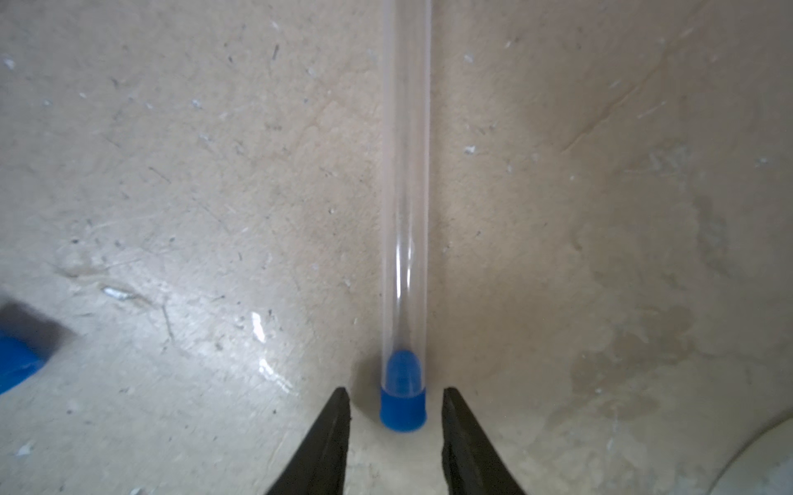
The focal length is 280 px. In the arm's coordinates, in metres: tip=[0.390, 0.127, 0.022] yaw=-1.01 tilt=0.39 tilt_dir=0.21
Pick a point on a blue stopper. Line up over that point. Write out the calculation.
Blue stopper: pixel (402, 407)
Where the gripper would land: (396, 404)
Gap right in the image ≈ 0.001 m
Gap up in the image ≈ 0.002 m
Image right, in the arm's axes = (cos(yaw), sin(yaw)) = (cos(-1.01), sin(-1.01)) = (0.532, -0.847)
Image up, in the arm's axes = (-sin(yaw), cos(yaw)) = (0.847, 0.532)
Move = gap right × image right + gap up × image up = 0.001 × (0.532, -0.847) + 0.002 × (0.847, 0.532) = (0.002, 0.000) m
Goal = tip + move = (0.390, 0.127) + (0.002, 0.000) = (0.392, 0.127) m
Distance to move = √(0.002² + 0.000²) = 0.002 m
Lined up before the move (within 0.02 m)? 0.002 < 0.02, so yes
